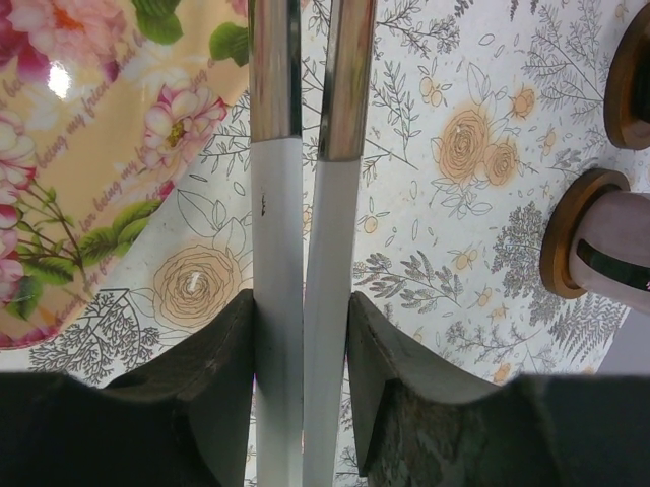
Depth estimate for the spot at pixel (x=533, y=332), please. Measure in centimetres. A rough figure will do. Write numbers in words. -> thirty-eight centimetres
Depth estimate for the spot at pixel (x=122, y=134), please. Measure in centimetres. A rough figure will do. Write numbers in words. -> fifteen centimetres
Depth estimate for the spot at pixel (x=465, y=232), please. Measure in centimetres. A rough figure will do. Write numbers in words. -> twenty-nine centimetres
Depth estimate for the spot at pixel (x=546, y=344), please. Measure in centimetres. A rough figure will do. Write numbers in words. -> forty centimetres
Depth estimate for the spot at pixel (x=492, y=151), please. Measure in centimetres. A rough figure will do. Write numbers in words. -> twenty-eight centimetres
Depth estimate for the spot at pixel (x=592, y=94), please. Measure in centimetres. A rough figure will do. Write numbers in words. -> thirty-two centimetres
So how far is the spot at pixel (x=492, y=151) from the spot at pixel (x=122, y=134)? Measure in centimetres. A rough figure will do. Write numbers in words. -> twenty-one centimetres
